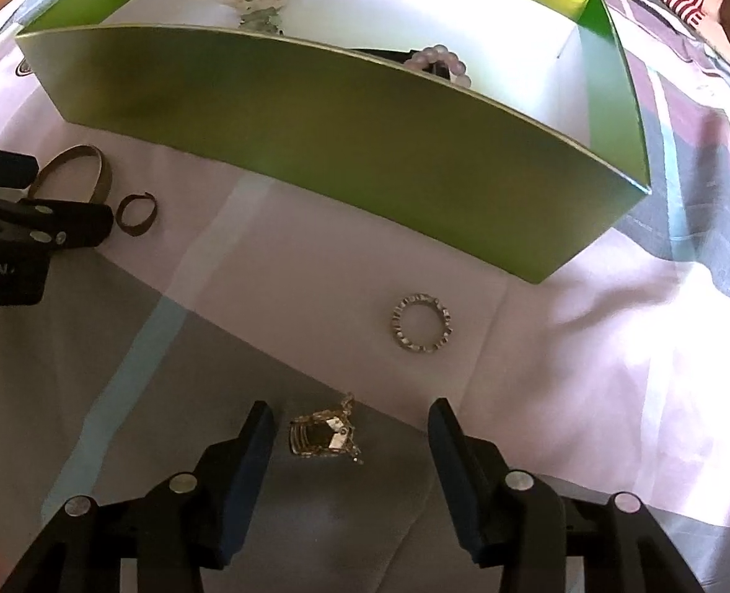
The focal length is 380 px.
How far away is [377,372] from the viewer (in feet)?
0.424

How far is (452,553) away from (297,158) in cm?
15.3

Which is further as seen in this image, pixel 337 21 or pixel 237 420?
pixel 337 21

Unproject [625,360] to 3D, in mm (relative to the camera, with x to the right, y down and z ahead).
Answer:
(116, 27, 140)

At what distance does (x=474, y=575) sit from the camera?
0.106 m

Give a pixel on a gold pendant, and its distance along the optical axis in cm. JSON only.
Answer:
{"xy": [325, 435], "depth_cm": 11.2}

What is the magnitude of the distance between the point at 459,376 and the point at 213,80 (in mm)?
134

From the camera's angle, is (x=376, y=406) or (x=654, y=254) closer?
(x=376, y=406)

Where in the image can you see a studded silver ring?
(422, 323)

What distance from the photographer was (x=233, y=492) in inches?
2.84

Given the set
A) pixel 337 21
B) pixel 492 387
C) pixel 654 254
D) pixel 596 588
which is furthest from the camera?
pixel 337 21

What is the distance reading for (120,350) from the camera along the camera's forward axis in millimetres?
122

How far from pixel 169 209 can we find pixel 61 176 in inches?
3.13

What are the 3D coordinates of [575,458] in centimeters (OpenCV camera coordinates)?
(8.3, 6.2, 12.4)

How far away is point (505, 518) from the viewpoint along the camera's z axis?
0.222ft

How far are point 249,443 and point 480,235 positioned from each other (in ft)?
0.341

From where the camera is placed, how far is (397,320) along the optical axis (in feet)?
0.443

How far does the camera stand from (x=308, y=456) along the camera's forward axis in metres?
0.117

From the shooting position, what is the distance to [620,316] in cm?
14.6
